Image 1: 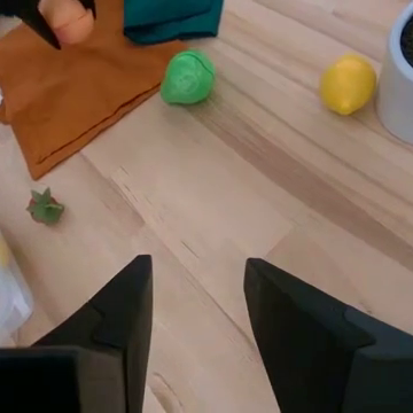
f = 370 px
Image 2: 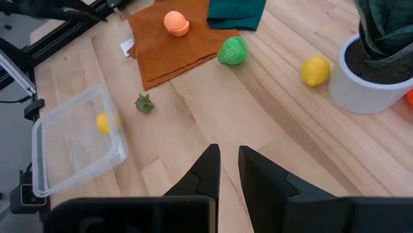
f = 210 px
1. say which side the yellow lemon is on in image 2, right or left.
Right.
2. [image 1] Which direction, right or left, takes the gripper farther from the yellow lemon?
Left.
